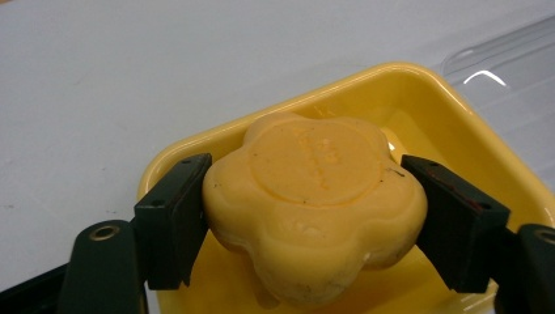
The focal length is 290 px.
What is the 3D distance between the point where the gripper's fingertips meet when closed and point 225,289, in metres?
0.06

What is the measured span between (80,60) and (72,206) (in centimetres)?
10.1

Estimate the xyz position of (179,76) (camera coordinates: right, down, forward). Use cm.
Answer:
(-5.9, -4.9, 17.2)

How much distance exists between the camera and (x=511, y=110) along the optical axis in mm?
150

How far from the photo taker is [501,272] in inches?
2.55

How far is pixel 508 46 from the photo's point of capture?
0.17 metres

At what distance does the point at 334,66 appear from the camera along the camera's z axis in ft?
0.56

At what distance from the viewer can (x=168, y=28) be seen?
0.632 ft

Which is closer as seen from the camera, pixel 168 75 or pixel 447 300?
pixel 447 300

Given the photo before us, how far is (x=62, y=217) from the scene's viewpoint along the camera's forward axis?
13.5 centimetres

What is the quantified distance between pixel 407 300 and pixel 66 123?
0.19 m

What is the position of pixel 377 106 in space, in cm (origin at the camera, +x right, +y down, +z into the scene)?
(4.6, -2.3, 13.1)

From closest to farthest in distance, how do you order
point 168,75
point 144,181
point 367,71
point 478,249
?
point 478,249 < point 144,181 < point 367,71 < point 168,75

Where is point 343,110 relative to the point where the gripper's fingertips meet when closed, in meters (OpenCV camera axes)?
(0.019, -0.028, 0.012)

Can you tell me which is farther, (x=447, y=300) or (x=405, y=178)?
(x=447, y=300)

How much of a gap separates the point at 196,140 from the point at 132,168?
0.192 feet

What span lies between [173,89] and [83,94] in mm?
55

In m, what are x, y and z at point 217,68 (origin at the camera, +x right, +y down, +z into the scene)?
(-0.037, -0.054, 0.174)

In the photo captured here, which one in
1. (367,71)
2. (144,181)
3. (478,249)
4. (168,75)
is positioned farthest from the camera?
(168,75)

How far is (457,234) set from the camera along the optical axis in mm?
70

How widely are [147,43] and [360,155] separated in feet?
0.56

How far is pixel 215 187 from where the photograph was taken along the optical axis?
0.243 feet

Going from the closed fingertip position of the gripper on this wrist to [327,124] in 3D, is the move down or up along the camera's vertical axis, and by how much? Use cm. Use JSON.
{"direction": "up", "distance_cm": 1.7}

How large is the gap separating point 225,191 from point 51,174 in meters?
0.13

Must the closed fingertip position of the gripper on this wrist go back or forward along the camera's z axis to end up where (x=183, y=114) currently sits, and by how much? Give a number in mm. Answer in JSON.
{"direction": "forward", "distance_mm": 46}

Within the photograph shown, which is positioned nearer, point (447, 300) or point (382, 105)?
point (447, 300)

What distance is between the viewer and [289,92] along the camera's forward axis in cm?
16.3
